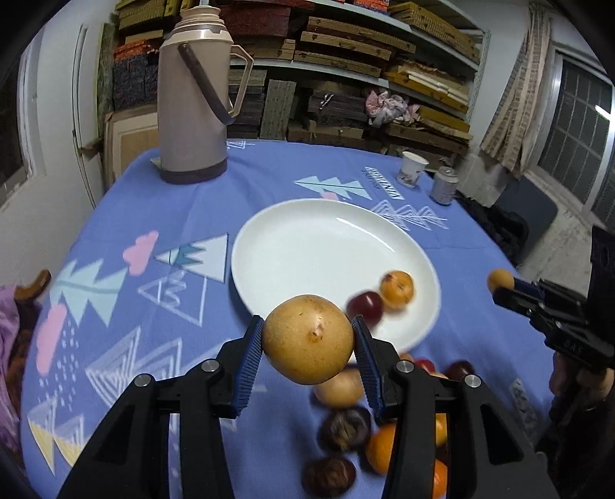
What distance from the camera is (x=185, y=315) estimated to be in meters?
0.225

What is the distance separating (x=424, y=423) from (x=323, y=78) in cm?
158.6

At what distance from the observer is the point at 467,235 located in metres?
0.457

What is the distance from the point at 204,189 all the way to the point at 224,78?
22.8cm

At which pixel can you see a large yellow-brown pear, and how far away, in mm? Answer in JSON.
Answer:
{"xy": [308, 339], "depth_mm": 98}

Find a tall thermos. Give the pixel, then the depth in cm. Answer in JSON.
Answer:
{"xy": [194, 92], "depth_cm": 30.2}

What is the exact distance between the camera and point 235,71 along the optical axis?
3.180 feet

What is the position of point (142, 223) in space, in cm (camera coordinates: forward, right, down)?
(31.4, -27.1, -6.3)

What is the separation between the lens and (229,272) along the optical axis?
0.278 m

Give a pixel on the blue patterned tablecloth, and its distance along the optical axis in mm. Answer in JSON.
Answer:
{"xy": [154, 200], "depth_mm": 365}

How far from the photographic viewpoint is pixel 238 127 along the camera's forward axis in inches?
48.15

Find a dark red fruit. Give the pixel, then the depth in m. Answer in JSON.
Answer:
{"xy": [365, 306], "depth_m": 0.223}

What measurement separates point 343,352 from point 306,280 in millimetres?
181

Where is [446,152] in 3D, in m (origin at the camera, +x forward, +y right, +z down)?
(1.425, 1.045, -0.827)

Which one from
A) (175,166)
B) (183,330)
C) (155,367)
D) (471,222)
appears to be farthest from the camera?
(471,222)

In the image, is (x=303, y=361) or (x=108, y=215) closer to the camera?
(x=303, y=361)

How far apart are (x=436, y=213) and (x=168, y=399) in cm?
58.3

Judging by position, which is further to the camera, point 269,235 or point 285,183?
point 285,183

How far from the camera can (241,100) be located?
0.398 metres

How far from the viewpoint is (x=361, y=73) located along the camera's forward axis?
105.7 centimetres

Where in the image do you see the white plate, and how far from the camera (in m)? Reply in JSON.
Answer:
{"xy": [308, 246], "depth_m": 0.326}

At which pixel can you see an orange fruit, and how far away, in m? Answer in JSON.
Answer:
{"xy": [397, 289], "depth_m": 0.249}

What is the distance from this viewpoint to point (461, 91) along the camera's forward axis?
108.4cm
